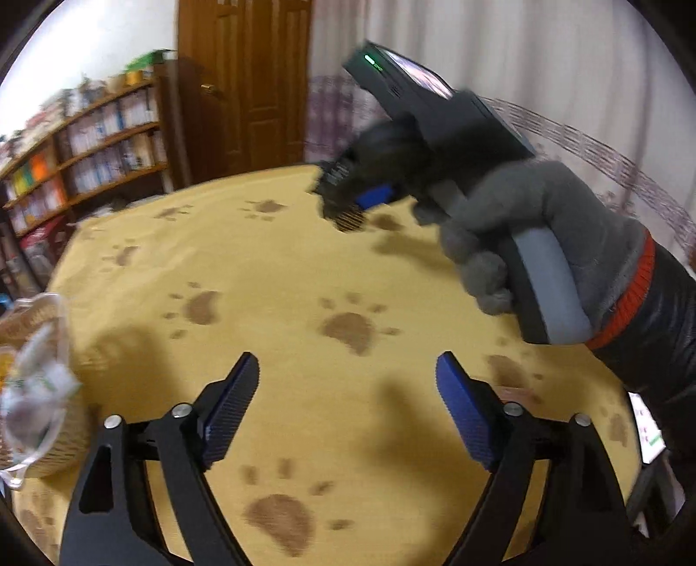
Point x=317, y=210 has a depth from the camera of 363 millimeters.
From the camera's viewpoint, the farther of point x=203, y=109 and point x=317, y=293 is point x=203, y=109.
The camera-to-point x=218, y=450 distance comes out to 67 millimeters.
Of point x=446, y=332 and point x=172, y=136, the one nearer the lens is point x=446, y=332.
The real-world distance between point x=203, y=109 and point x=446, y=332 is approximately 1706 millimeters.
